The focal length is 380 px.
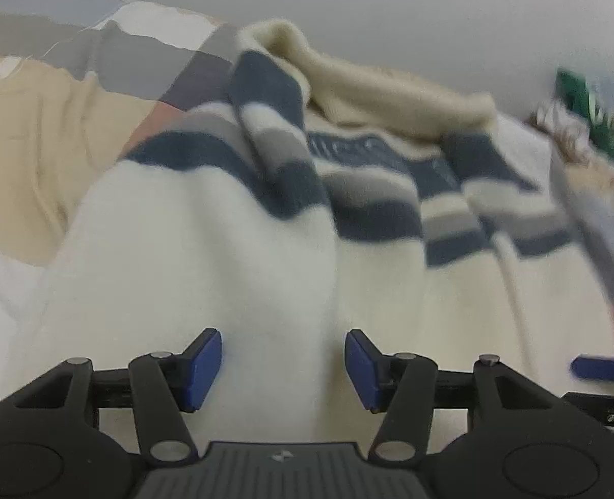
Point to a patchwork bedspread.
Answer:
[5,133]

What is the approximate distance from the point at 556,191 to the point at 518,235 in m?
0.29

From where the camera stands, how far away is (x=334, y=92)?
40.2cm

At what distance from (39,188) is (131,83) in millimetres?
196

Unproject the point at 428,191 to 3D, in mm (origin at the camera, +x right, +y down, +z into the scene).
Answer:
(123, -58, 368)

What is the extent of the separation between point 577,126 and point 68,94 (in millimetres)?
1392

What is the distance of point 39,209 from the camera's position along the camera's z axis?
190mm

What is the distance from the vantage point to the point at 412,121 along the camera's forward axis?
1.433 feet

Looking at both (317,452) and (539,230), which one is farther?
(539,230)

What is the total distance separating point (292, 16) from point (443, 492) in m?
1.21

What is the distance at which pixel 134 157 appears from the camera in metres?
0.21

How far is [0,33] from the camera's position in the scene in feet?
1.06

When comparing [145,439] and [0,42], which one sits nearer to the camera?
[145,439]

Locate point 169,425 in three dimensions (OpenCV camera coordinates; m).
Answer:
(-0.027, 0.035, 0.067)

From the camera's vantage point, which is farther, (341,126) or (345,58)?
(345,58)

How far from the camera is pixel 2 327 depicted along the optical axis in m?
0.13

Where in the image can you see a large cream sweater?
(193, 245)

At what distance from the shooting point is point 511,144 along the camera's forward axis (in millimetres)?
554

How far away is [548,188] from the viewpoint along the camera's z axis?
0.54 meters
